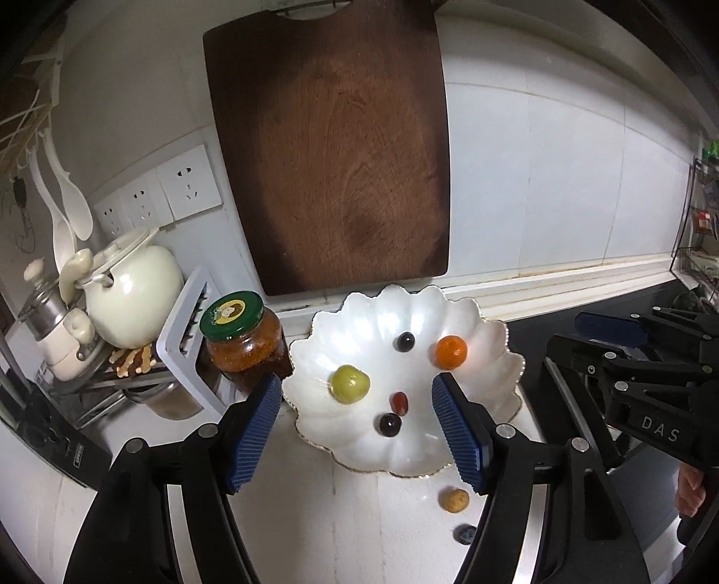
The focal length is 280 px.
**Suppose a pointer is wrongly resting on the tan fruit at (454, 500) instead of the green-lidded jar. To fix it, should it slide left or right in the picture?**
Left.

**After swapping the green-lidded jar with the orange fruit at (450, 353), is the orange fruit at (450, 353) on the left or right side of the green-lidded jar, as seen by the camera?**
Left.

**Taking x to grow rightward, would the offset dx = x_centre - x_object for the white pot at (135, 297) be positive or negative?**
Positive.

